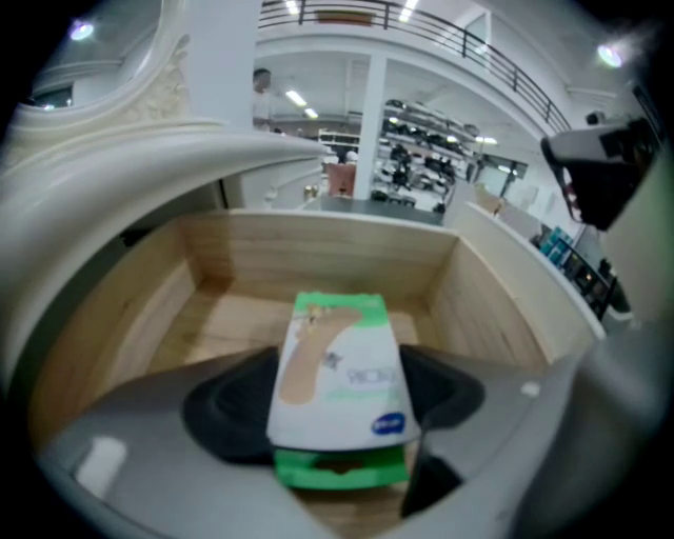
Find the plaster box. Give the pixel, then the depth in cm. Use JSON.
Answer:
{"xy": [341, 379], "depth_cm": 7.1}

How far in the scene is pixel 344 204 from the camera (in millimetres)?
2291

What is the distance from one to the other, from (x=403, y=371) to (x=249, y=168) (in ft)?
0.626

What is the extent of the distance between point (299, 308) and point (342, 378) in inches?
1.93

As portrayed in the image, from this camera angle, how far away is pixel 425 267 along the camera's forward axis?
0.430 feet

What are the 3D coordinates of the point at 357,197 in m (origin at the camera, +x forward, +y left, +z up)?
(2.502, -0.335, 1.228)

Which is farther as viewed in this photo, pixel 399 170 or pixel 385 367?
pixel 399 170

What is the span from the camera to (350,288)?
0.150m

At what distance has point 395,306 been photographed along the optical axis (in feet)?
0.481

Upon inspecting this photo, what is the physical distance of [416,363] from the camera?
6.5cm

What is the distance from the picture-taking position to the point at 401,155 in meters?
2.129

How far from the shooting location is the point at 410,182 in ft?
7.900

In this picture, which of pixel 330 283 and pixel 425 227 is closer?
pixel 425 227

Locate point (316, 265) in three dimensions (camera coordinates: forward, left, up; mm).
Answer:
(136, 18, 4)

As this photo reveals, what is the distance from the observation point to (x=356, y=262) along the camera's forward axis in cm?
13.2

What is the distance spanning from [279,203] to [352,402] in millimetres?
233

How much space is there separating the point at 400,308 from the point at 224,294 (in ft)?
0.579

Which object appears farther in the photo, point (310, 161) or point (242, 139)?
point (310, 161)
